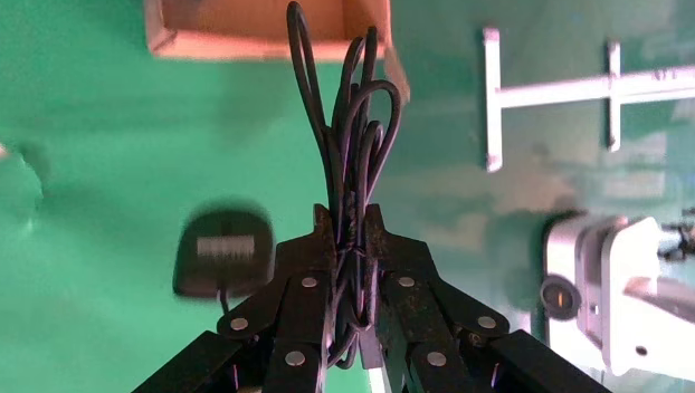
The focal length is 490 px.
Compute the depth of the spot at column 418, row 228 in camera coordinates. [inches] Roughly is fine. It's 21 inches away.
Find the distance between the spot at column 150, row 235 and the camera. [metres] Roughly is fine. Looks like 0.35 metres.
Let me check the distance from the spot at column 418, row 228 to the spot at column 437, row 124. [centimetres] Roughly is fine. Looks like 12 centimetres.
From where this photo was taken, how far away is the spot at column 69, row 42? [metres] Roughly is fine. Looks like 0.31 metres.
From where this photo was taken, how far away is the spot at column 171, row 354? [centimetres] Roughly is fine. It's roughly 36 centimetres from the lens.
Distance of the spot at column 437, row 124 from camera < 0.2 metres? no
